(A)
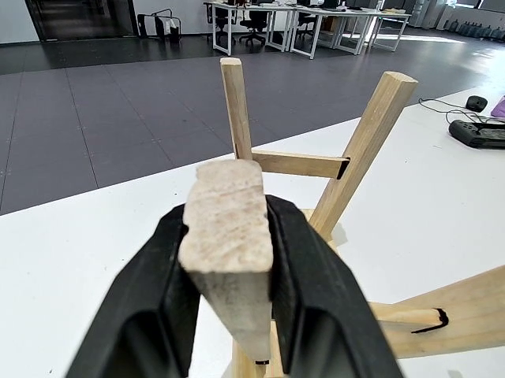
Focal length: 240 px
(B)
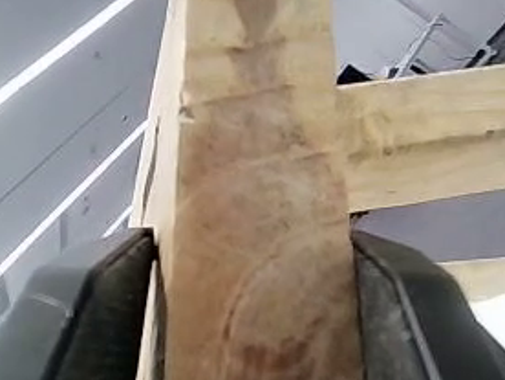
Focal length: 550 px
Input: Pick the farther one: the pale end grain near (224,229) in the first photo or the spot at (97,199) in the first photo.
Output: Measured from the camera, the farther of the pale end grain near (224,229) in the first photo and the spot at (97,199) in the first photo is the spot at (97,199) in the first photo.
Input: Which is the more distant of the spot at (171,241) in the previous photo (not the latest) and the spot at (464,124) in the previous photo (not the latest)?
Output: Of the spot at (171,241) in the previous photo (not the latest) and the spot at (464,124) in the previous photo (not the latest), the more remote from the camera is the spot at (464,124) in the previous photo (not the latest).
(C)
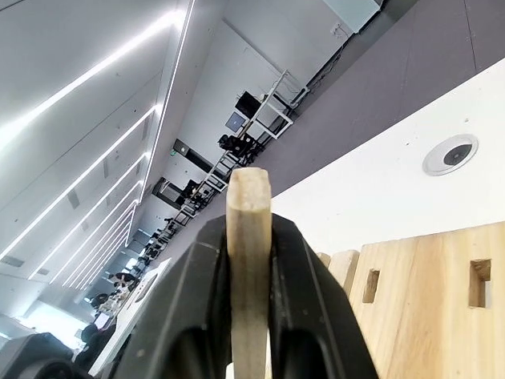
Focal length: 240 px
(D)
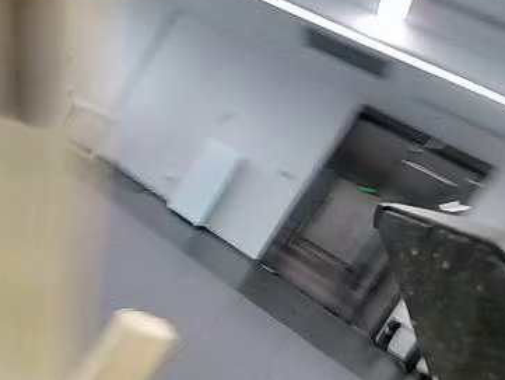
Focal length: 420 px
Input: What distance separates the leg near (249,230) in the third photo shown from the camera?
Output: The photo places the leg near (249,230) in the third photo shown at a depth of 6.8cm.
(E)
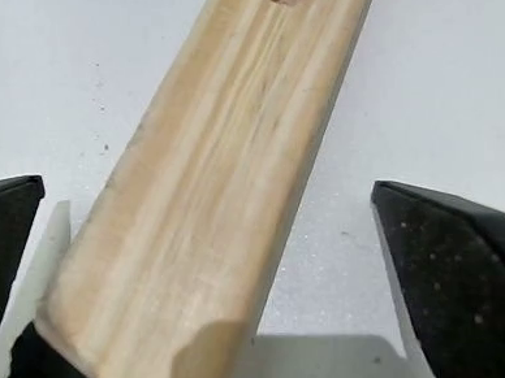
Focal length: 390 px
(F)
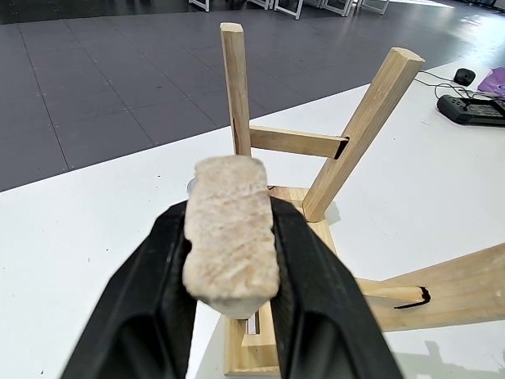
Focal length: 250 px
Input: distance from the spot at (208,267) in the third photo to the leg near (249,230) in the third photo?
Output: From the spot at (208,267) in the third photo to the leg near (249,230) in the third photo it is 1.5cm.
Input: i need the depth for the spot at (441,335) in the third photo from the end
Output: In camera coordinates, the spot at (441,335) in the third photo from the end has a depth of 8.2cm.
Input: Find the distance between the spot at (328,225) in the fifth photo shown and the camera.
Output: Relative to the camera, the spot at (328,225) in the fifth photo shown sits at a depth of 11.0cm.
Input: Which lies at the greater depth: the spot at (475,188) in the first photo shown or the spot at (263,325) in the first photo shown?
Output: Of the spot at (475,188) in the first photo shown and the spot at (263,325) in the first photo shown, the camera is farther from the spot at (475,188) in the first photo shown.
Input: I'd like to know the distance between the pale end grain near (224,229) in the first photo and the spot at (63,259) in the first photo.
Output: From the pale end grain near (224,229) in the first photo to the spot at (63,259) in the first photo it is 34.3cm.
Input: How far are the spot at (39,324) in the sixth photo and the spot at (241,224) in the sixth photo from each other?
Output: The actual distance between the spot at (39,324) in the sixth photo and the spot at (241,224) in the sixth photo is close to 30.3cm.
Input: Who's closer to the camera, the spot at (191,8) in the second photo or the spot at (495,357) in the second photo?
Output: In the comparison between the spot at (191,8) in the second photo and the spot at (495,357) in the second photo, the closer to the camera is the spot at (495,357) in the second photo.
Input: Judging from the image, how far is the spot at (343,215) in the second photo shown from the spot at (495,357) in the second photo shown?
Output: Between the spot at (343,215) in the second photo shown and the spot at (495,357) in the second photo shown, the distance is 3.7cm.
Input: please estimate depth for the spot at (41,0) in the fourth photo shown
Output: Looking through the camera, the spot at (41,0) in the fourth photo shown is about 10.0cm away.
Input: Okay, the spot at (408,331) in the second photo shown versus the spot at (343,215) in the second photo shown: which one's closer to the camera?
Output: Of the spot at (408,331) in the second photo shown and the spot at (343,215) in the second photo shown, nearest the camera position is the spot at (408,331) in the second photo shown.
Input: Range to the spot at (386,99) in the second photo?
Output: Seen from the camera, the spot at (386,99) in the second photo lies at a depth of 11.9cm.
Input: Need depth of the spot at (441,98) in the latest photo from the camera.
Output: The spot at (441,98) in the latest photo is at a depth of 71.2cm.
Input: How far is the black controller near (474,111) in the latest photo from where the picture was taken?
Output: The scene depth at the black controller near (474,111) in the latest photo is 68.5cm.
